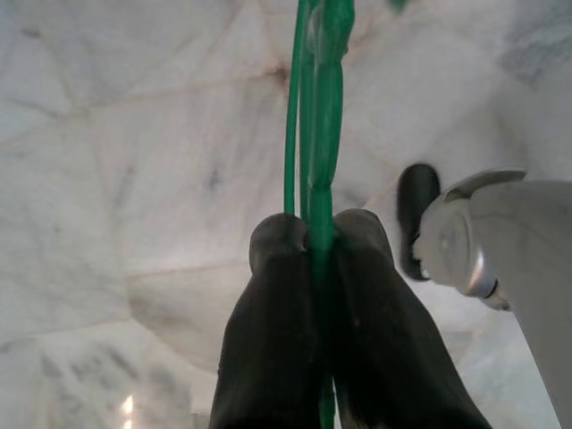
Give me the range from the camera to the point at (147,278).
1. 0.661 metres 2. 0.427 metres
-> 1. 0.661 metres
How much distance separates the camera from the point at (521,30)?
1. 0.555 metres 2. 1.106 metres
-> 1. 0.555 metres
the depth at the point at (537,49)?
1. 0.256 metres 2. 0.557 metres
-> 2. 0.557 metres
Between the point at (319,122) and the point at (22,238), which is further from where the shot was taken?
1. the point at (319,122) 2. the point at (22,238)
-> 2. the point at (22,238)
Work out how far the point at (355,46) is from the camera's viewpoint.
1. 0.186 metres 2. 0.577 metres 3. 0.106 metres 4. 0.328 metres
-> 2. 0.577 metres
Please report the distance between the lens and the point at (99,190).
1. 0.318 metres 2. 0.221 metres 3. 0.457 metres 4. 0.656 metres
-> 4. 0.656 metres
Calculate the distance from the point at (99,190) to the point at (22,238).
1. 0.356 metres 2. 0.187 metres
-> 2. 0.187 metres
